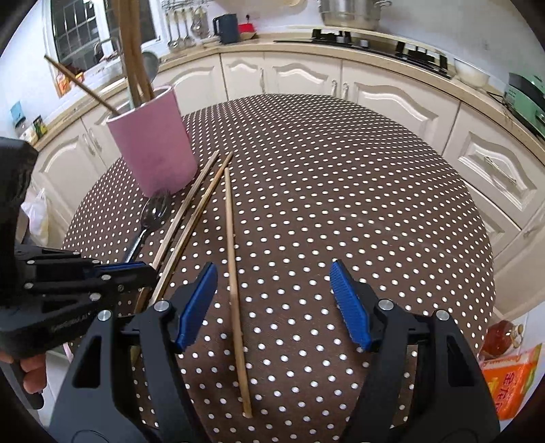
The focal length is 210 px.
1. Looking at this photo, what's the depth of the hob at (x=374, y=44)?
20.7 inches
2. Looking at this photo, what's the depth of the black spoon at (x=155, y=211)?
7.6 inches
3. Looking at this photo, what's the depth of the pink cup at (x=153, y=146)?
6.9 inches
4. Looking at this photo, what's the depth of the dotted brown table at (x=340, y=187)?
8.0 inches
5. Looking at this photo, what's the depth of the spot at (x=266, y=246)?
6.6 inches
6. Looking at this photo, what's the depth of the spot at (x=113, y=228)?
7.6 inches
